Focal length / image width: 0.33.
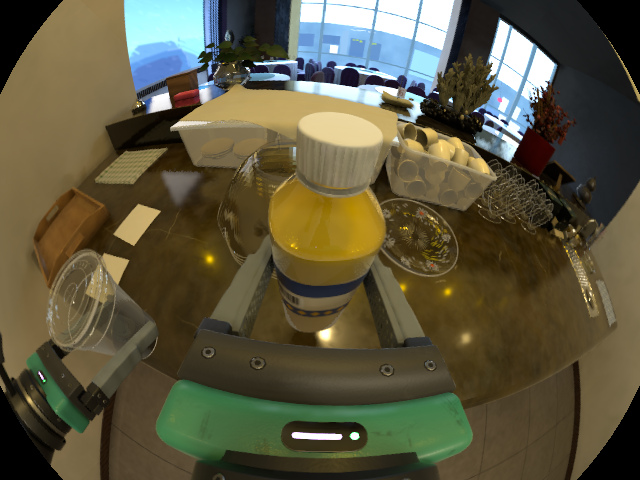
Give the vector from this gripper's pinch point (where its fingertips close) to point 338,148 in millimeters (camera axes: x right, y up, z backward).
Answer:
(6, 35, 105)

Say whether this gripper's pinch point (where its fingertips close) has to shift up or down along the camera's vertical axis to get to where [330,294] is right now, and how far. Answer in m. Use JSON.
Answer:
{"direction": "down", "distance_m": 0.025}

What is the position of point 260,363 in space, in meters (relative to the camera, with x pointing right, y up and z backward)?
(-0.016, -0.034, -0.050)

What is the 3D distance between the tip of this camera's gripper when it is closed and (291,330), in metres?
0.207

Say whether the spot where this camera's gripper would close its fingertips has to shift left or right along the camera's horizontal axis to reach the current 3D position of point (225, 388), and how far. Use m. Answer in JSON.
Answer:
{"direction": "left", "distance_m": 0.024}

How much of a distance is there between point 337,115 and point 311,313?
130 mm

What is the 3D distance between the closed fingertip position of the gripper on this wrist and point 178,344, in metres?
0.309

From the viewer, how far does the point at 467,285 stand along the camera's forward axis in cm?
39.0

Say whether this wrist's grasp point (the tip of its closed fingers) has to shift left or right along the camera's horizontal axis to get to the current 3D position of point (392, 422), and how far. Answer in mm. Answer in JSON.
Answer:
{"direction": "right", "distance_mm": 18}

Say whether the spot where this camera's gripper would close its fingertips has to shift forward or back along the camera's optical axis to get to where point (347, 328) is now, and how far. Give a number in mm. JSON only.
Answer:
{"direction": "forward", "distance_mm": 157}

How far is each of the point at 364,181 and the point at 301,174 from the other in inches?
1.02

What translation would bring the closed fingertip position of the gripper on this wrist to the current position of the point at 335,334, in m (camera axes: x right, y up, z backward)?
(0.025, -0.146, -0.149)

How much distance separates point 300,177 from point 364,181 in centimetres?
2.6

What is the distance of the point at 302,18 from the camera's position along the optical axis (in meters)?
5.007

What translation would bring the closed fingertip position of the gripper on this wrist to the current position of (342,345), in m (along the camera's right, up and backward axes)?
(0.036, -0.161, -0.139)

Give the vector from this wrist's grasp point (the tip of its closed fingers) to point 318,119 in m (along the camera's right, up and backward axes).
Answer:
(0.000, 0.053, 0.095)

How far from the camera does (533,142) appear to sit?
0.481 meters

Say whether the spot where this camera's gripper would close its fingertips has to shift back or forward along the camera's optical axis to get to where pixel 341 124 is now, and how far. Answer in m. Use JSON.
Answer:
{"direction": "back", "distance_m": 0.096}

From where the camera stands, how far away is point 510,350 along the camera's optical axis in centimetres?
28.8

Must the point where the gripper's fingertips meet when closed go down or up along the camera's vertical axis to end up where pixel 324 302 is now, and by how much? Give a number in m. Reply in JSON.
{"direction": "down", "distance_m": 0.034}
